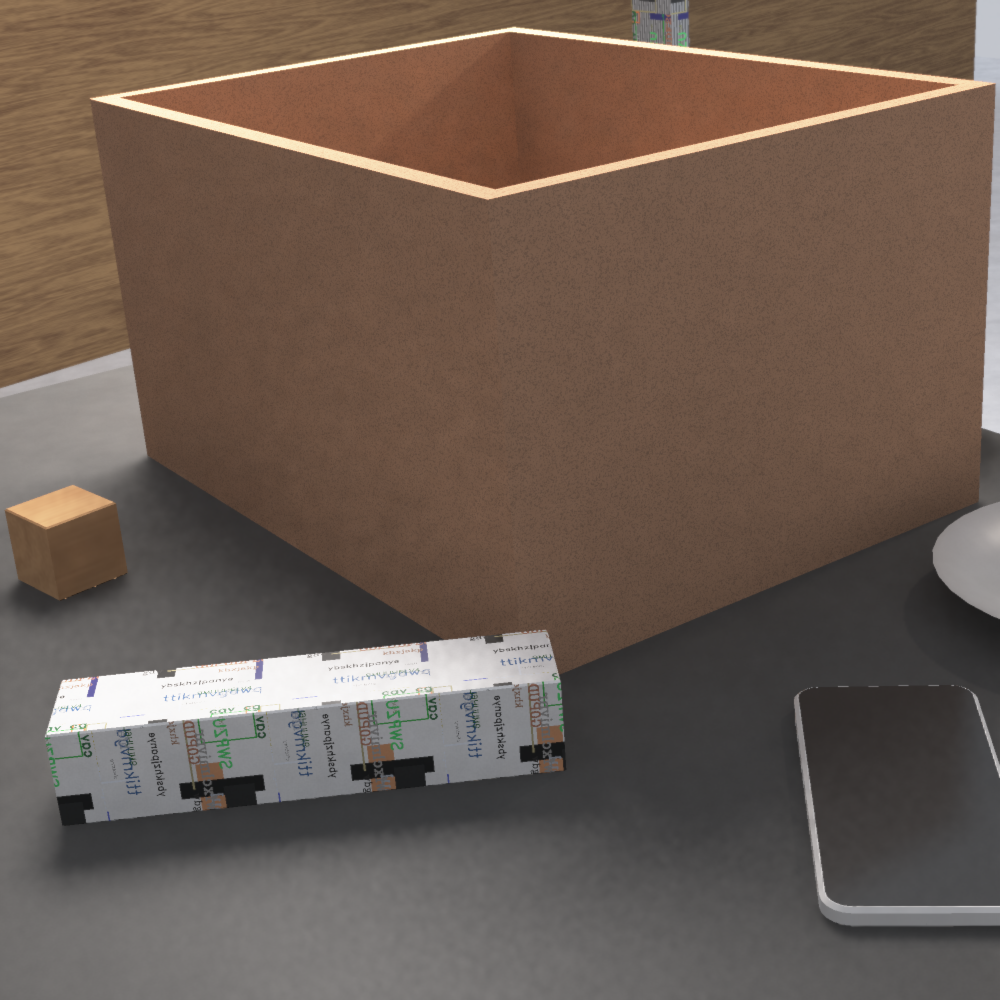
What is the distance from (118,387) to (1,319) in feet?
7.697

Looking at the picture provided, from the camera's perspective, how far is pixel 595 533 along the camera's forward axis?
759 millimetres

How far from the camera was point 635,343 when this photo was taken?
2.432 ft

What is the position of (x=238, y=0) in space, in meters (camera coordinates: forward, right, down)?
(3.623, -0.553, -1.056)

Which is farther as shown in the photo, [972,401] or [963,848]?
[972,401]

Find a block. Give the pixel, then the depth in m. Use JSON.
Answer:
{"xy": [66, 541], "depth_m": 0.873}

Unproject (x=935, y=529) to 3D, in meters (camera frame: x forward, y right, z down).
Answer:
(0.885, 0.225, 0.015)

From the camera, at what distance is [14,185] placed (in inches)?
132.39

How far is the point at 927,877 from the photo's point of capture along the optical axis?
1.967ft

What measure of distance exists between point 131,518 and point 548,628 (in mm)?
320

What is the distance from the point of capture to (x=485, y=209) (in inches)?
26.71

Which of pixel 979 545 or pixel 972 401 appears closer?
pixel 979 545

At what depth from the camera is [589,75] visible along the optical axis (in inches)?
41.90

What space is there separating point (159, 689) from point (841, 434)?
35.2 centimetres

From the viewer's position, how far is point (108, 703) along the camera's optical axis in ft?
2.256

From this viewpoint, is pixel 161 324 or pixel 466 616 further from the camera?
pixel 161 324

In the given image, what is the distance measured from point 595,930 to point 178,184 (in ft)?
1.619

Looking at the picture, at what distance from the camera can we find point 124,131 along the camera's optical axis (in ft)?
3.132
